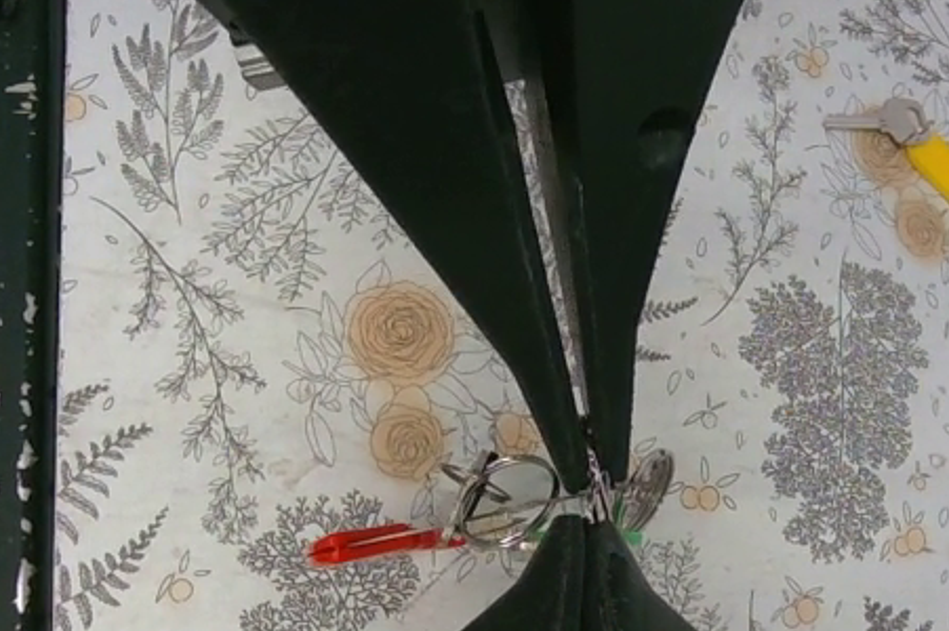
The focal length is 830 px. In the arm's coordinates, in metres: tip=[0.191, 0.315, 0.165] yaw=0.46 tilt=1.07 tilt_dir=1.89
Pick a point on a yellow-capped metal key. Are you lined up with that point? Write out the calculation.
Yellow-capped metal key: pixel (941, 165)
Where the gripper would land, going straight down: (481, 563)
Error right in the picture ~ 0.204 m
Error up in the picture ~ 0.181 m
Picture right, in the arm's axes = (cos(yaw), sin(yaw)) = (cos(0.46), sin(0.46)) = (0.896, 0.444)
Picture up, in the arm's axes = (-sin(yaw), cos(yaw)) = (-0.444, 0.896)
Move = error right * picture right + error up * picture up = 0.204 * (0.896, 0.444) + 0.181 * (-0.444, 0.896) = (0.102, 0.253) m
New position = tip + move = (0.191, 0.315) + (0.102, 0.253) = (0.293, 0.568) m
Distance to move = sqrt(0.102**2 + 0.253**2) = 0.273 m
Lined up (within 0.02 m)? 0.273 >= 0.02, so no
